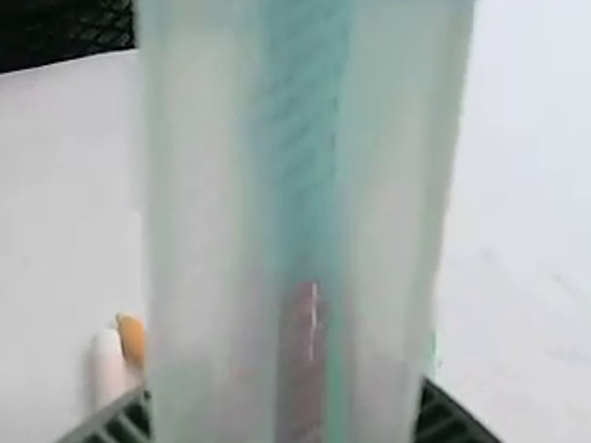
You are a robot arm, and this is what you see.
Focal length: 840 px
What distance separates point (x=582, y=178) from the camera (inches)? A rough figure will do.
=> around 18 inches
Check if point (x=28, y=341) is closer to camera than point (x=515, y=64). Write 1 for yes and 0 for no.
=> 1
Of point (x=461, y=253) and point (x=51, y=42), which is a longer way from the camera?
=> point (x=51, y=42)
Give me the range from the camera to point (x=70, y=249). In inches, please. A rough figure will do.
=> around 15 inches
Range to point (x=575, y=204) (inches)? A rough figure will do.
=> around 17 inches
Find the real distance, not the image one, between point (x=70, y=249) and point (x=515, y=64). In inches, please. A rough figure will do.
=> around 13 inches
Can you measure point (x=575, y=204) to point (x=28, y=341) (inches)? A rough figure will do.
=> around 11 inches
